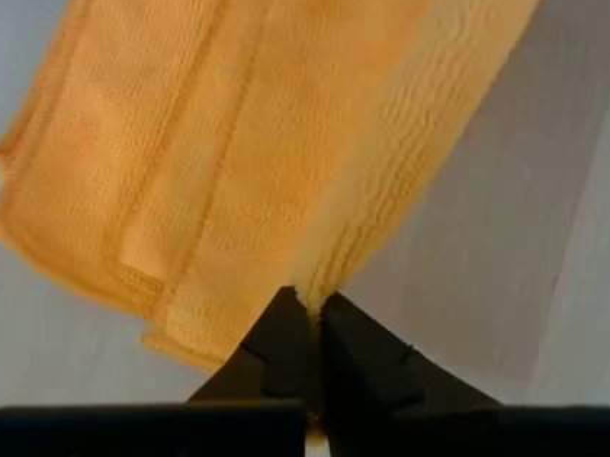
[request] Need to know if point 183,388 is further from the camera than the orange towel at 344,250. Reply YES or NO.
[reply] YES
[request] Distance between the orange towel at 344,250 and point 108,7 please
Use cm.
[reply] 13.1
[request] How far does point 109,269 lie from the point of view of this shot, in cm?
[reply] 16.2
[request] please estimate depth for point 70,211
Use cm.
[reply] 16.2
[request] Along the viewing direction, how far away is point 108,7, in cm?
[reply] 16.3
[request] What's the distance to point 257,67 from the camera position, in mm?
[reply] 163
